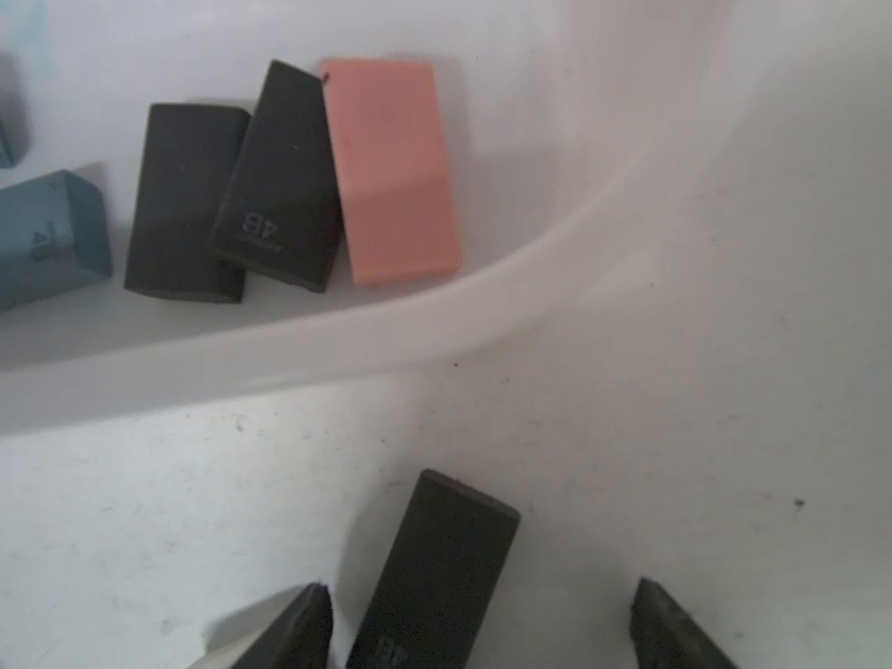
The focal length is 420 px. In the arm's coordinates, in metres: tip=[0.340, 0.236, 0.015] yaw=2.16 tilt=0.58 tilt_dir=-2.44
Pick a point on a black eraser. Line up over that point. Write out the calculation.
Black eraser: pixel (434, 578)
Spot straight below the gripper: (479, 605)
Offset right in the image ≈ -0.010 m
Offset up in the image ≈ 0.007 m
Image right, in the arm's axes = (cos(yaw), sin(yaw)) = (cos(2.16), sin(2.16)) = (-0.556, 0.831)
Image up, in the arm's axes = (-sin(yaw), cos(yaw)) = (-0.831, -0.556)
Move = offset right · image right + offset up · image up = -0.010 · (-0.556, 0.831) + 0.007 · (-0.831, -0.556) = (0.000, -0.012) m
Goal = tip + move = (0.340, 0.236) + (0.000, -0.012) = (0.340, 0.224) m
Length of the move = √(0.000² + (-0.012)²) = 0.012 m
Lined up before the move (within 0.02 m)? 0.012 < 0.02, so yes
